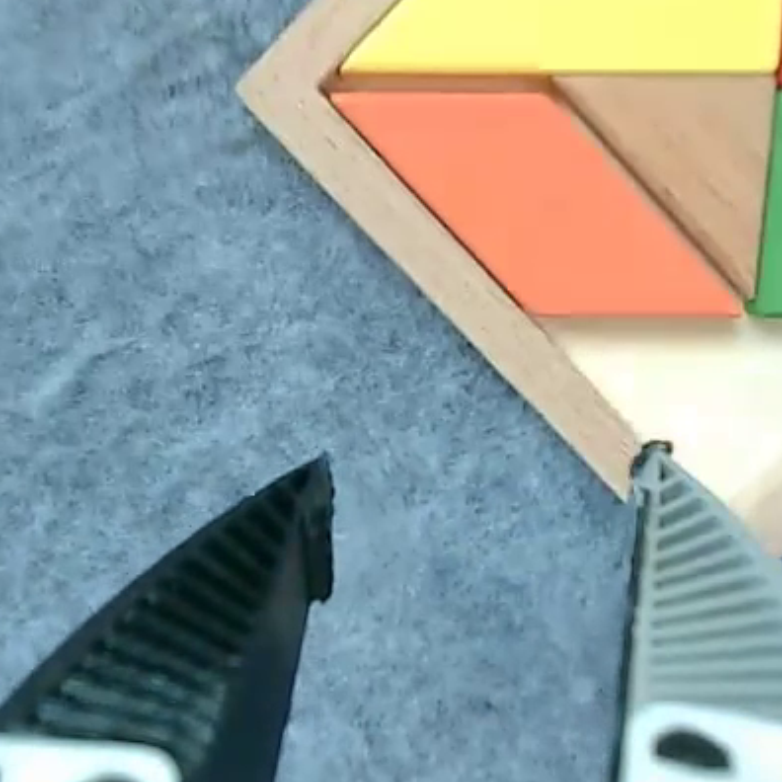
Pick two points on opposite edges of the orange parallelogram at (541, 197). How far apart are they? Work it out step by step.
Actual size ≈ 2.7 cm
Endpoints: (477, 257), (600, 143)
Apparent size = sqrt((600 - 477)^2 + (257 - 143)^2) = 168 px
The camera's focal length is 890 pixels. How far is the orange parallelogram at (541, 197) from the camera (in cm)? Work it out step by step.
Distance = focal length * actual size / apparent size = 890 * 2.7 / 168 = 14.3 cm
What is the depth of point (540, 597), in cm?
16.6
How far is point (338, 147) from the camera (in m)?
0.150
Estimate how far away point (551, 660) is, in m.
0.168
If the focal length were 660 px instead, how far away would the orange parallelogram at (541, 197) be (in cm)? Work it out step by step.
Distance = focal length * actual size / apparent size = 660 * 2.7 / 168 = 10.6 cm
